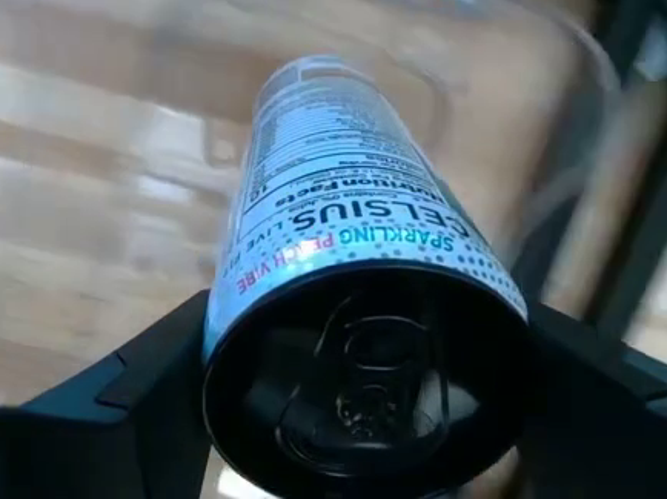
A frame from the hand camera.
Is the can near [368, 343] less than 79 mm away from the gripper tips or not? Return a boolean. true
